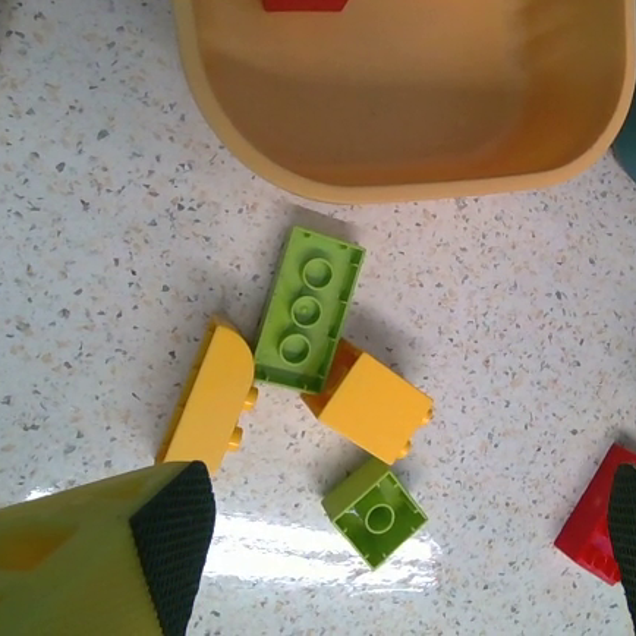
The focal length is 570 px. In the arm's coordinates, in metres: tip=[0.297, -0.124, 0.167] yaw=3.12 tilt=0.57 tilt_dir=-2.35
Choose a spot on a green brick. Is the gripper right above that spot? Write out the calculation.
Green brick: at (320, 265)
Spot straight below the gripper: (264, 345)
Error right in the image: about 0.023 m
Error up in the image: about 0.032 m
Image right, in the arm's axes = (cos(yaw), sin(yaw)) = (cos(3.12), sin(3.12)) = (-1.000, 0.022)
Image up, in the arm's axes = (-sin(yaw), cos(yaw)) = (-0.022, -1.000)
Move = error right * image right + error up * image up = 0.023 * (-1.000, 0.022) + 0.032 * (-0.022, -1.000) = (-0.024, -0.031) m
Goal = tip + move = (0.297, -0.124) + (-0.024, -0.031) = (0.273, -0.155) m
Length of the move = sqrt((-0.024)^2 + (-0.031)^2) = 0.039 m
Lined up (within 0.02 m)? 0.039 >= 0.02, so no
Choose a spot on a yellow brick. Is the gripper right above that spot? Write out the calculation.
Yellow brick: at (368, 402)
Spot straight below the gripper: (264, 345)
Error right in the image: about 0.035 m
Error up in the image: about -0.021 m
Image right, in the arm's axes = (cos(yaw), sin(yaw)) = (cos(3.12), sin(3.12)) = (-1.000, 0.022)
Image up, in the arm's axes = (-sin(yaw), cos(yaw)) = (-0.022, -1.000)
Move = error right * image right + error up * image up = 0.035 * (-1.000, 0.022) + (-0.021) * (-0.022, -1.000) = (-0.035, 0.022) m
Goal = tip + move = (0.297, -0.124) + (-0.035, 0.022) = (0.262, -0.102) m
Length of the move = sqrt((-0.035)^2 + 0.022^2) = 0.041 m
Lined up (within 0.02 m)? 0.041 >= 0.02, so no
